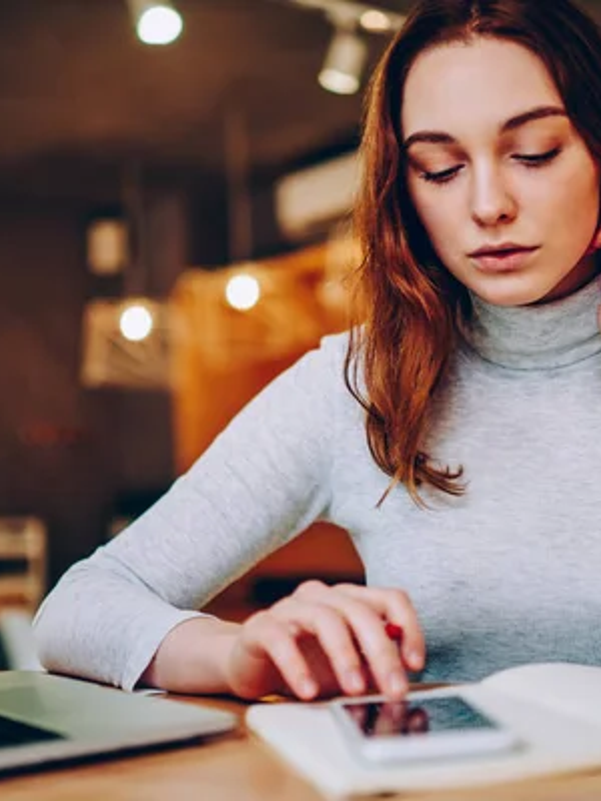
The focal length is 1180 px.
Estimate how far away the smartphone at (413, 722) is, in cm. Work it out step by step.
Edges: (330, 704), (520, 742)
Actual span parallel to the image plane ≈ 11.5 cm
Span in pixels = √((520 − 330)² + (742 − 704)²) = 194 px
Depth = focal length × actual span / span in pixels = 1180 × 11.5 / 194 = 69.9 cm
